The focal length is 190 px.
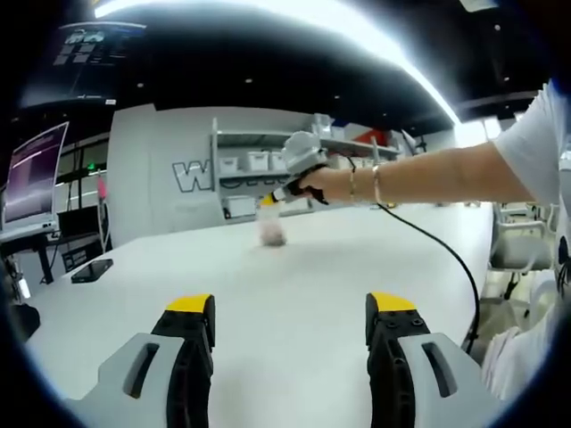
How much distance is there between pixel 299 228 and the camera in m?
0.735

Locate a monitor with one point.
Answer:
(34, 178)

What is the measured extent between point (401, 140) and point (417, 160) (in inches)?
231.14

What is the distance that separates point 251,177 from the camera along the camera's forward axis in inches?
118.11

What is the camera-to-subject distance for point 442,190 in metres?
0.204

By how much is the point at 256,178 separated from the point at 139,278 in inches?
113.63

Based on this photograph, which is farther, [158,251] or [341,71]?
[341,71]

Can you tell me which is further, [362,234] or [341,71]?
[341,71]

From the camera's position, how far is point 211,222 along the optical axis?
1.391 m

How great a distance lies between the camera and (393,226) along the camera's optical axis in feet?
1.688

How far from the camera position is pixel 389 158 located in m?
4.568

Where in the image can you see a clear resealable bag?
(272, 229)

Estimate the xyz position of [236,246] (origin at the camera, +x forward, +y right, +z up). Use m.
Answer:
(0.512, -0.146, -0.090)

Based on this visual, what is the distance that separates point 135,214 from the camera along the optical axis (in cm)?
204.0

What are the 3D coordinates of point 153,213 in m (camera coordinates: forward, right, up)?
(2.237, -1.956, 0.013)

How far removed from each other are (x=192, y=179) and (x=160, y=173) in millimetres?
538

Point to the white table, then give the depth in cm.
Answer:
(294, 267), 30.2 cm

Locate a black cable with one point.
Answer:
(457, 256)

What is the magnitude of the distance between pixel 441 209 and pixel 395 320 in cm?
93.3

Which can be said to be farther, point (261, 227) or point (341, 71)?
point (341, 71)

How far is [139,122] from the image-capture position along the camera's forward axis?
6.600 feet
